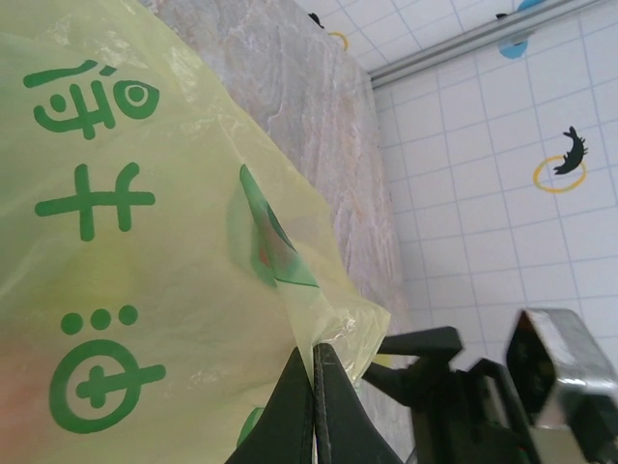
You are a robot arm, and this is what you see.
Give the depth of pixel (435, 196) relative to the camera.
77.1 cm.
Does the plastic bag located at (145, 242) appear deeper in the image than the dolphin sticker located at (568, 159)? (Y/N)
N.
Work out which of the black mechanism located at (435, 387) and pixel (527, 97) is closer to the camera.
The black mechanism located at (435, 387).
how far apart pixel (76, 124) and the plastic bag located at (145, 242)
7.5 cm.
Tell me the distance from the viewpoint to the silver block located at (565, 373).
14.9 cm.
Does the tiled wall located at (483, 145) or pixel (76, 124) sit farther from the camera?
The tiled wall located at (483, 145).
